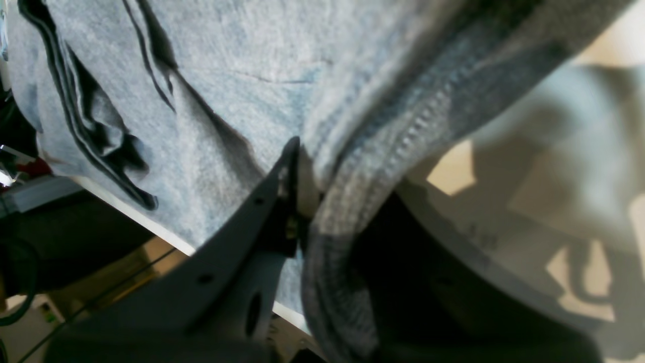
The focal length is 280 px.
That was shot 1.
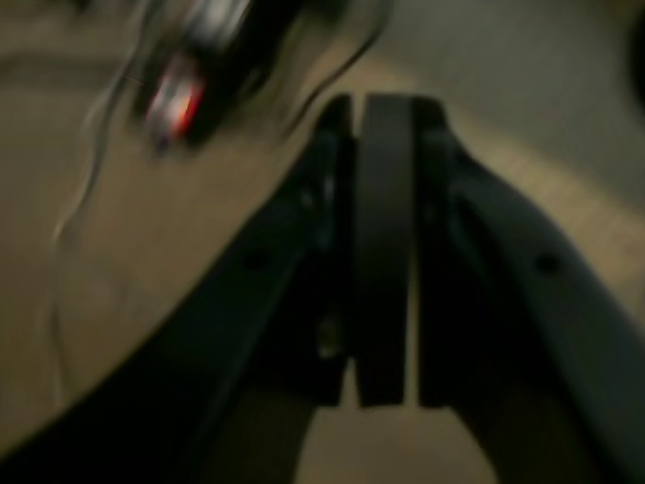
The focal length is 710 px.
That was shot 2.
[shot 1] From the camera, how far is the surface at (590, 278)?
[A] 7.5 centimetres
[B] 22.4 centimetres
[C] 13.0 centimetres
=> A
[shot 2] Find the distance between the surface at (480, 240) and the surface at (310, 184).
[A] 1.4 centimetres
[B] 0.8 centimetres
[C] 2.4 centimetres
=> C
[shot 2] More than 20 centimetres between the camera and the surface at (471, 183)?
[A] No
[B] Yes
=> A
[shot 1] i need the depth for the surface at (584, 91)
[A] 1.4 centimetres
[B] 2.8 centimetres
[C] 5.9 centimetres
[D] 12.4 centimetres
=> C
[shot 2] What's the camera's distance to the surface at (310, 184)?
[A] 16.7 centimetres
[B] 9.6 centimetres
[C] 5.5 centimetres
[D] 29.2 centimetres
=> B
